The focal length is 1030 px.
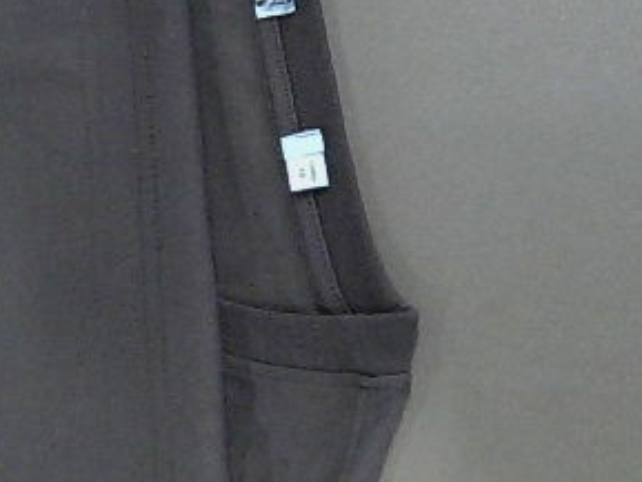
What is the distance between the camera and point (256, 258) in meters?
0.325

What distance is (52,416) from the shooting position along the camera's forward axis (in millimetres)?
334

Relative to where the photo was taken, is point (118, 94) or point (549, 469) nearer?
point (549, 469)

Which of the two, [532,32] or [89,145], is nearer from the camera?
[532,32]

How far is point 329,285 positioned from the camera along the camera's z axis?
0.318 meters

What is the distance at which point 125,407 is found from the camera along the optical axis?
1.079ft

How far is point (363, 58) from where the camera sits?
1.068 ft

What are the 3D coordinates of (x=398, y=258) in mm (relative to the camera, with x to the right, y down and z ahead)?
(24, 5, 316)

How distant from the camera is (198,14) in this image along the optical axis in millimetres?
340

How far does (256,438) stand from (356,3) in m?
0.141

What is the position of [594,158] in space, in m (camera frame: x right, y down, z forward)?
(0.080, -0.024, 0.306)

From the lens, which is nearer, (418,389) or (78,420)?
(418,389)

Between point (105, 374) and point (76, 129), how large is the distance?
83 mm

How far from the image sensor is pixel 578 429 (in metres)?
0.298

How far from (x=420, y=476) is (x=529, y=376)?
1.73 inches

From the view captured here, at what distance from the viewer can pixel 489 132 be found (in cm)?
31.4

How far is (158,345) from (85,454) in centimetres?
4.3

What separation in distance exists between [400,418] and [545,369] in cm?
4.5

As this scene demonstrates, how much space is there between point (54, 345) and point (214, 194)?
0.242ft

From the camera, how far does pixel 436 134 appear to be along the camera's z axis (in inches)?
12.50

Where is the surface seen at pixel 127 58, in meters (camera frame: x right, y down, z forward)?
(-0.065, -0.061, 0.342)
